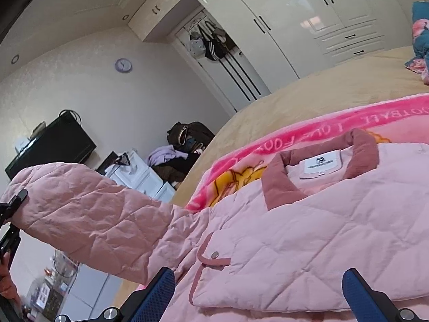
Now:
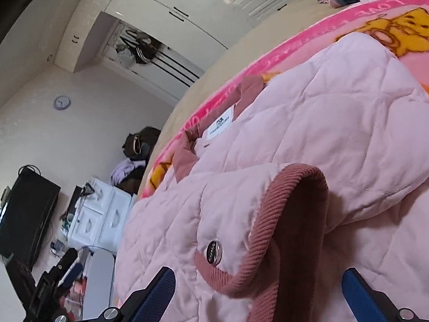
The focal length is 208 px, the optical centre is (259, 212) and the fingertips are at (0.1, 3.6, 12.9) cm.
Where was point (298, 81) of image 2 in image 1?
[428, 173]
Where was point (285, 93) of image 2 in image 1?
[417, 177]
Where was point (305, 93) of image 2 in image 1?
out of view
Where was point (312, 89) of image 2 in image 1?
out of view
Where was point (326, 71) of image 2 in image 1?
out of view
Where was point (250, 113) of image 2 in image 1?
[380, 178]
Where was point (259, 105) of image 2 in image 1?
[391, 176]
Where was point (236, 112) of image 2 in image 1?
[351, 163]
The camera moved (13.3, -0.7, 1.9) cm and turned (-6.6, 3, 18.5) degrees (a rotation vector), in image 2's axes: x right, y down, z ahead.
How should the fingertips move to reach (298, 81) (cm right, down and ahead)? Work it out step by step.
Match in image 1: (428, 173)
Lens distortion: too large to triangulate
Estimated depth ≈ 17.3 cm
Right of the camera ≈ 3.9 cm
Down from the camera ≈ -12.9 cm
Offset = (right, down, depth) - fingertips = (3.9, -12.9, 17.3) - (0.1, 3.6, 12.9) = (3.8, -16.5, 4.4) cm
Between the fingers? no
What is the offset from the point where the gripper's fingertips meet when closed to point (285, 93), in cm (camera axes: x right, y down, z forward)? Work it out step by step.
Match in image 1: (417, 177)
Lens distortion: too large to triangulate
Estimated depth ≈ 18.1 cm
Right of the camera ≈ 2.7 cm
Down from the camera ≈ -11.9 cm
Offset = (right, down, depth) - fingertips = (2.7, -11.9, 18.1) - (0.1, 3.6, 12.9) = (2.6, -15.5, 5.2) cm
Between the fingers? no
